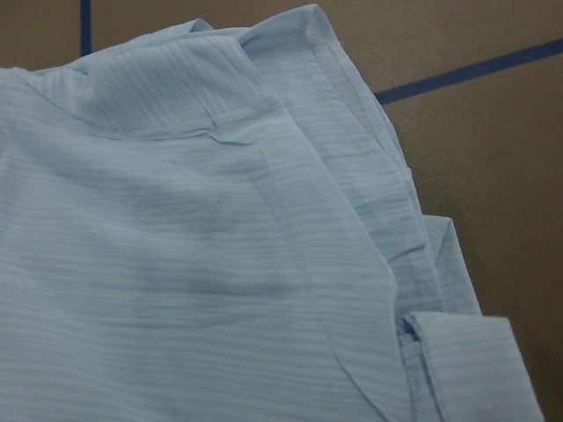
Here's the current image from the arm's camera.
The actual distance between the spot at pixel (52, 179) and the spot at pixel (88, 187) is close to 0.031 meters.
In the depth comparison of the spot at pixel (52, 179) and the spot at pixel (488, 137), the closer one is the spot at pixel (488, 137).
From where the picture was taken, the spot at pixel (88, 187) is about 0.275 meters away.
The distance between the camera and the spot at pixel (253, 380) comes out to 0.210 meters.
